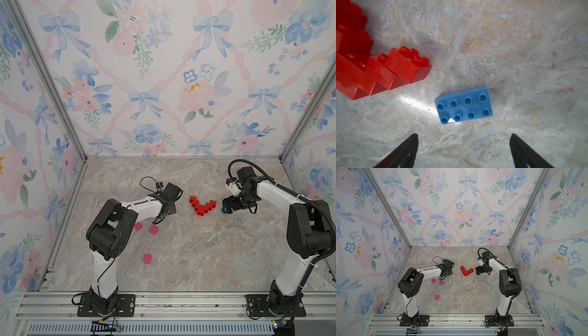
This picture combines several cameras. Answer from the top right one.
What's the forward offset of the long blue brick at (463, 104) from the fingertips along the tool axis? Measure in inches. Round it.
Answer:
Approximately 1 in
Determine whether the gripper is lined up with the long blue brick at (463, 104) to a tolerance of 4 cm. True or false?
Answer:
True
